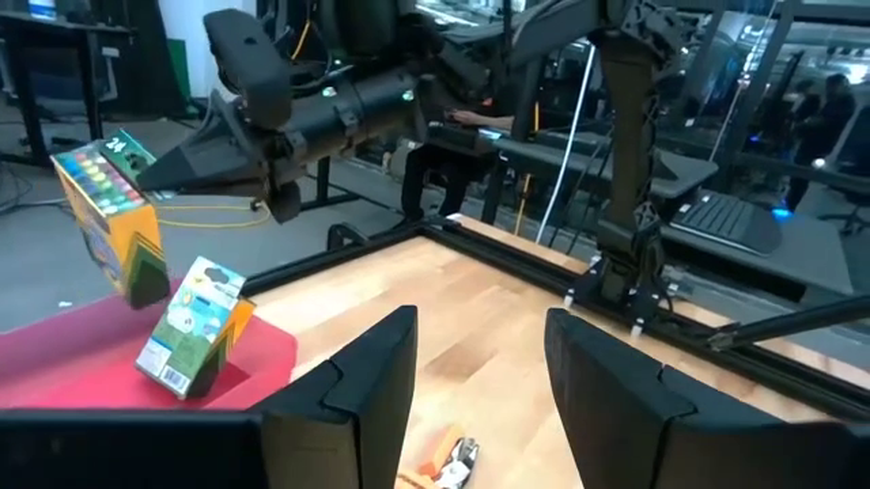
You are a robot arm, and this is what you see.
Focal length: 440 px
my fingertips and the green-and-yellow printed box at x=98, y=169, less than 70 centimetres apart? Write 1 for yes and 0 for no. 1
